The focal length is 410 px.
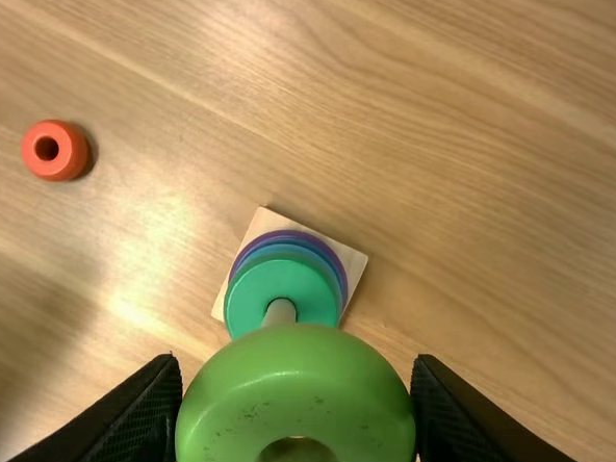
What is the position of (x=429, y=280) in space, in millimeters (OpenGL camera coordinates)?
(88, -36, -296)

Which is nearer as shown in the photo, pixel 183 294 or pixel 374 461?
pixel 374 461

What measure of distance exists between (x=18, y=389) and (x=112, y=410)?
0.316 m

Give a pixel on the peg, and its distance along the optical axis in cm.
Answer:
[279, 313], 19.1 cm

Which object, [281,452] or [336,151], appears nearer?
[281,452]

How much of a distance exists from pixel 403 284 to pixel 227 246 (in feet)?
0.430

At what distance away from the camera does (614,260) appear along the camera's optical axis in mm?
295

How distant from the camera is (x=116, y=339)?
29.8 cm

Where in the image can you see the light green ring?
(231, 410)

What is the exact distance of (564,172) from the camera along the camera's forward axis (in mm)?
291

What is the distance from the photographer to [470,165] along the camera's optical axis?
0.955ft

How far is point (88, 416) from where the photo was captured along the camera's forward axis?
63 millimetres

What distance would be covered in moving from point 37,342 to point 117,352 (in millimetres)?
62

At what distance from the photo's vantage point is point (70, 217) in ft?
0.963

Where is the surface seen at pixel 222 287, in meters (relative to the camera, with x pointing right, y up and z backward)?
(-0.059, -0.039, -0.278)

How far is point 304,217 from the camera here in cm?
29.3

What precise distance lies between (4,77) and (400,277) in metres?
0.326

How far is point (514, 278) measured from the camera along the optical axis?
0.970 ft
